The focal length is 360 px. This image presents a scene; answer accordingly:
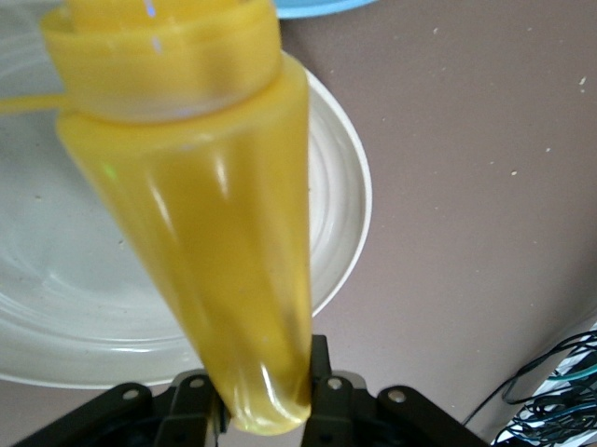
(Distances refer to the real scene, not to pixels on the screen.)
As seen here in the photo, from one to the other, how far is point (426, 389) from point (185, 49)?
1.513 feet

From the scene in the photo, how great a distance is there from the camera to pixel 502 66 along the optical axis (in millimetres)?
177

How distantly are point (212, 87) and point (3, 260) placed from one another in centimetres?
13.3

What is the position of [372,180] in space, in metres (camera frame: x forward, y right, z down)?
(0.198, 0.039, -0.025)

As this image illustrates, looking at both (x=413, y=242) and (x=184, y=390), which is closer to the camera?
(x=184, y=390)

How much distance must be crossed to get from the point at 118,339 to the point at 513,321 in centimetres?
37.7

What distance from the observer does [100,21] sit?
2.94 inches

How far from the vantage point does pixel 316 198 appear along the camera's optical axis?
176 millimetres

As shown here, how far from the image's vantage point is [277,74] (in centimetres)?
10.7

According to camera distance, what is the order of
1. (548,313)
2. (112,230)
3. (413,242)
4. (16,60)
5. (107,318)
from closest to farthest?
(16,60) < (112,230) < (107,318) < (413,242) < (548,313)

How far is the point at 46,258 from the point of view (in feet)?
0.515

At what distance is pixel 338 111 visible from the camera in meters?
0.136

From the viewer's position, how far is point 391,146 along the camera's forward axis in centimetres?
18.7

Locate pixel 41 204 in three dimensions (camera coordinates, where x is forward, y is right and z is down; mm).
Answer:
(141, -103, -8)

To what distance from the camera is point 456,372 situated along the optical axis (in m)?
0.424

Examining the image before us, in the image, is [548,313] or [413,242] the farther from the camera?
[548,313]

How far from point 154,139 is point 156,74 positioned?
0.013 metres

